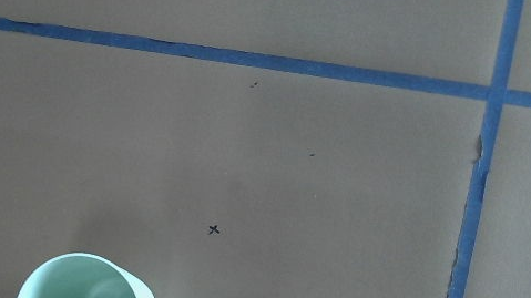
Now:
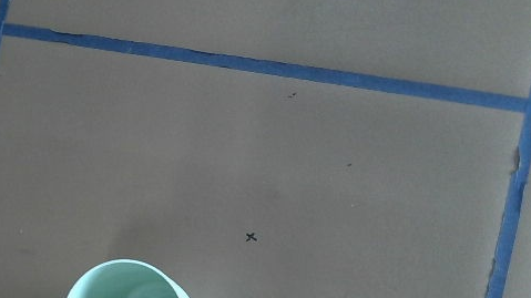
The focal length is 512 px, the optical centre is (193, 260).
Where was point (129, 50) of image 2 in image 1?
[88, 39]
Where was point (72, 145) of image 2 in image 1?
[31, 137]
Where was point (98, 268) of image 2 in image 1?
[50, 263]
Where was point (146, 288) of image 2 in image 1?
[106, 283]
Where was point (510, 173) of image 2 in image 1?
[473, 162]
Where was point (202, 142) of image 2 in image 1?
[163, 133]
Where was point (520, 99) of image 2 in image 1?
[482, 87]
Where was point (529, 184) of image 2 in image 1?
[491, 173]
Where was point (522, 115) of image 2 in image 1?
[484, 103]
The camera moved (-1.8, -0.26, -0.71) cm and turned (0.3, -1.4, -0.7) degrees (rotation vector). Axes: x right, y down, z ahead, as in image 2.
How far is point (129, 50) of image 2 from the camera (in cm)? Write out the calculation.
Match in image 1: (88, 39)
Lens distortion: small
With the camera's turn undone = (88, 39) rotated by (-0.3, 1.4, 0.7) degrees = (104, 42)
Disparity in x = 104 − 129 = -25 px
Pixels from centre = 104 − 193 = -89 px
Depth = (focal length × move right − pixels from centre × move ahead) / disparity = (512 × (-1.8) − (-89) × (-0.71)) / (-25) = (-921.6 − 63.19) / (-25) = -984.79 / (-25) = 39.4 cm
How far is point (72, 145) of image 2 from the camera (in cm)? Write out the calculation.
Match in image 1: (31, 137)
Lens distortion: small
With the camera's turn undone = (31, 137) rotated by (-0.3, 1.4, 0.7) degrees = (46, 139)
Disparity in x = 46 − 72 = -26 px
Pixels from centre = 46 − 193 = -147 px
Depth = (focal length × move right − pixels from centre × move ahead) / disparity = (512 × (-1.8) − (-147) × (-0.71)) / (-26) = (-921.6 − 104.37) / (-26) = -1025.97 / (-26) = 39.5 cm
